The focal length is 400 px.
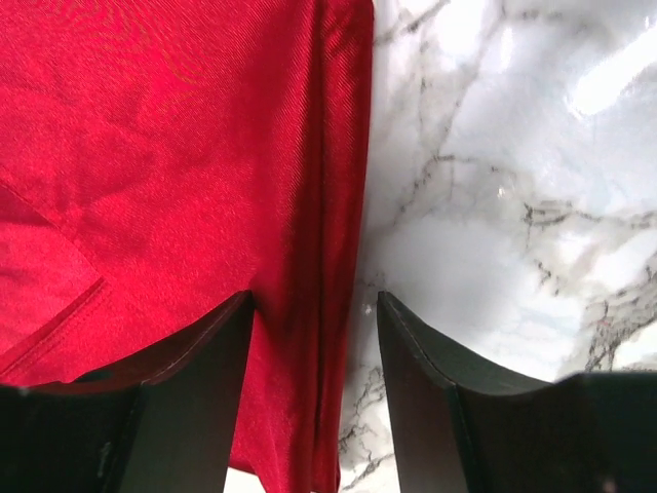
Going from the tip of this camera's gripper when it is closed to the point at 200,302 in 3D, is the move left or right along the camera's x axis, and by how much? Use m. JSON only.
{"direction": "left", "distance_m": 0.048}

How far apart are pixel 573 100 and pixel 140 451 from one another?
0.131 metres

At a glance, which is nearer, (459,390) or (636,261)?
(459,390)

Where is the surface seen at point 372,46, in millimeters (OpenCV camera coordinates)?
(12, -58, 114)

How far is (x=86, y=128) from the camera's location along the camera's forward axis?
150 mm

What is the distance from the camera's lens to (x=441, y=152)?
0.407ft

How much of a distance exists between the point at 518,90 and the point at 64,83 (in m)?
0.154

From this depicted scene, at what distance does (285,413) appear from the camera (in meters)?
0.147

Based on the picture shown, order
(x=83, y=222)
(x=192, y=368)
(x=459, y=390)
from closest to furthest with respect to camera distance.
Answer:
(x=459, y=390), (x=192, y=368), (x=83, y=222)

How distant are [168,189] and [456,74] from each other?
106mm

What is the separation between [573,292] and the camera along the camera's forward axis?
0.434 feet

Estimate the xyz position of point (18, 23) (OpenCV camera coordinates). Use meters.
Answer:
(-0.108, -0.079, 0.139)

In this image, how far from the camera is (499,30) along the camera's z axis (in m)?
0.107

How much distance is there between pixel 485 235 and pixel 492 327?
3.6cm

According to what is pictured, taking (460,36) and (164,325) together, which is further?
(164,325)

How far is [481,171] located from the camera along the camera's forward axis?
123mm

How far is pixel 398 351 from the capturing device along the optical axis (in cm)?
11.0

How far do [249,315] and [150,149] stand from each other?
70mm

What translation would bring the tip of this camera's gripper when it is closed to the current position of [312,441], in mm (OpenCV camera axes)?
(-1, 55, 6)

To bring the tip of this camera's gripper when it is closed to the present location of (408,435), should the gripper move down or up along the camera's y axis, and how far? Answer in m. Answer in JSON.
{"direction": "down", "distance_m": 0.027}

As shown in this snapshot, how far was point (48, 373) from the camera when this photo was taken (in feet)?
0.700

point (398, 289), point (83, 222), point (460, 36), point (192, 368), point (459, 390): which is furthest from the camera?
point (83, 222)

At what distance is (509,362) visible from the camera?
0.150 meters

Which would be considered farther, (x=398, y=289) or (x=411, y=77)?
(x=398, y=289)

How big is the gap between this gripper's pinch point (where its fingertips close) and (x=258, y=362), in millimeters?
34

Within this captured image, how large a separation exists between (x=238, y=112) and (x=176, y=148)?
0.031m

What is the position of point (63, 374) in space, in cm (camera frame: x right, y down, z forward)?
(-14.2, 6.5, 21.0)
